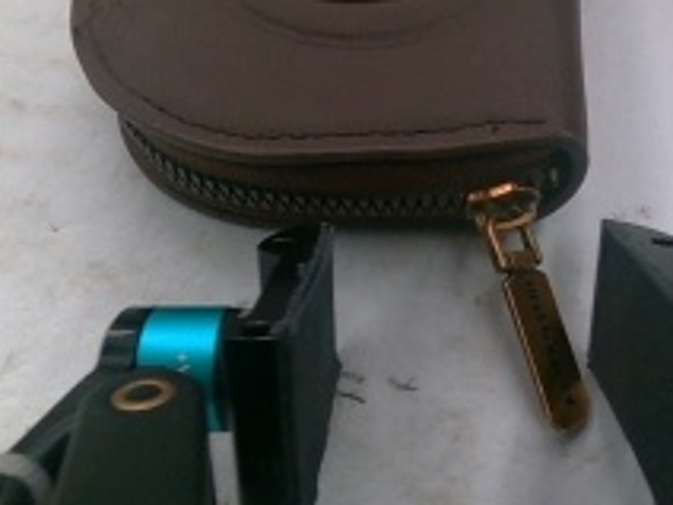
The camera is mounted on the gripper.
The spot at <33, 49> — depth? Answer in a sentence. Looking through the camera, the spot at <33, 49> is about 151 millimetres away.
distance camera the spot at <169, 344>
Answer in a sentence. From the viewpoint of this photo, the spot at <169, 344> is 77 millimetres away.
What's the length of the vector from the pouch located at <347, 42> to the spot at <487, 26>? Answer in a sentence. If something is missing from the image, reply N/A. A string stretched from the pouch located at <347, 42> to the spot at <487, 26> would measure 22 millimetres.
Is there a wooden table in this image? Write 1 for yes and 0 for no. 0
